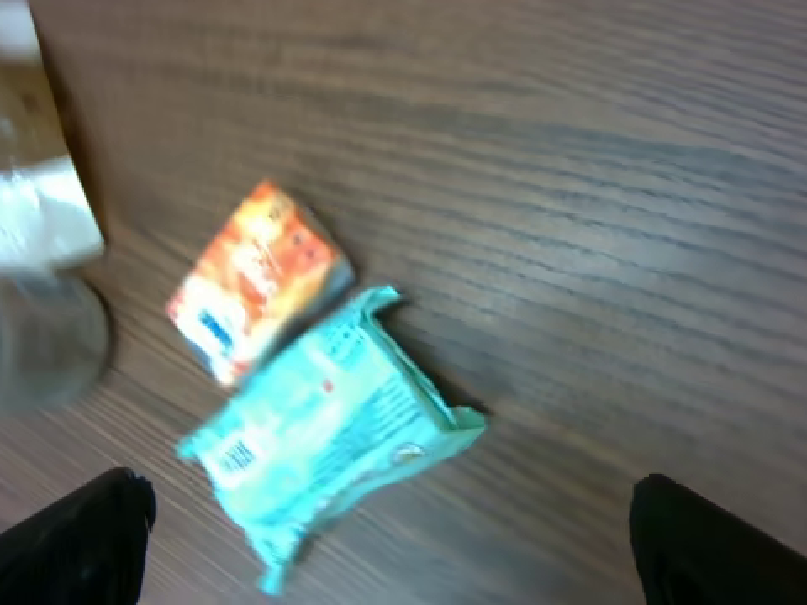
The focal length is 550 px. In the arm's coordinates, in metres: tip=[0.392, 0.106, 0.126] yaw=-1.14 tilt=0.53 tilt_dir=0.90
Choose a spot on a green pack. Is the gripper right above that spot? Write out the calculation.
Green pack: pixel (337, 426)
Where the gripper would land: (487, 399)
Error right in the image ≈ -0.053 m
Error up in the image ≈ -0.008 m
Image right, in the arm's axes = (cos(yaw), sin(yaw)) = (cos(-1.14), sin(-1.14)) = (0.418, -0.909)
Image up, in the arm's axes = (-sin(yaw), cos(yaw)) = (0.909, 0.418)
Move = error right · image right + error up · image up = -0.053 · (0.418, -0.909) + (-0.008) · (0.909, 0.418) = (-0.029, 0.045) m
Target = tip + move = (0.392, 0.106) + (-0.029, 0.045) = (0.363, 0.151) m
Length of the move = √((-0.029)² + 0.045²) = 0.054 m
Lined up (within 0.02 m)? 0.054 ≥ 0.02, so no
